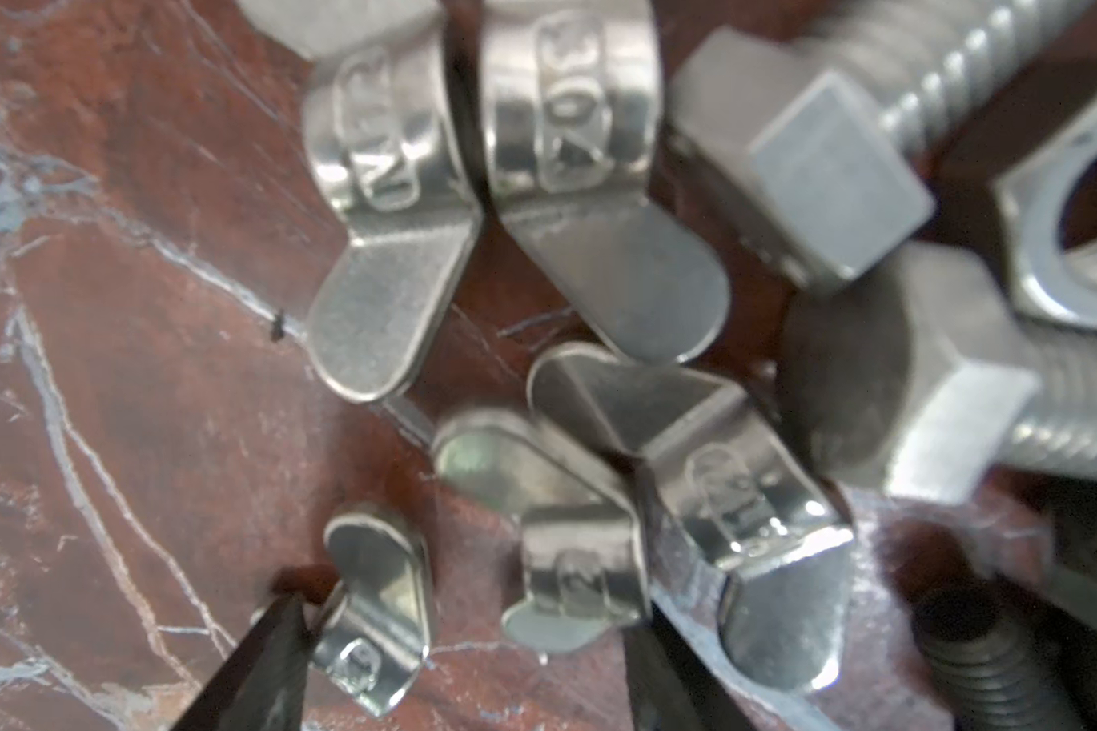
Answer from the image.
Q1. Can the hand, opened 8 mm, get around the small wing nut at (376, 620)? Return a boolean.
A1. false

